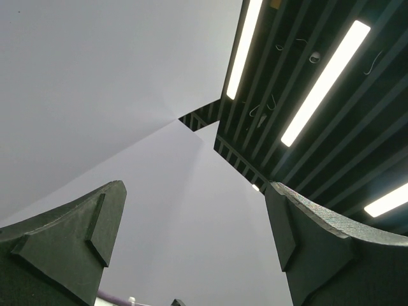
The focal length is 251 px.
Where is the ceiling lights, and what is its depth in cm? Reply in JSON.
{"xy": [325, 82], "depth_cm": 203.9}
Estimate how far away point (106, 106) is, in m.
0.868
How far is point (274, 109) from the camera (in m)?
2.716
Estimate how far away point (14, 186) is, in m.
0.832
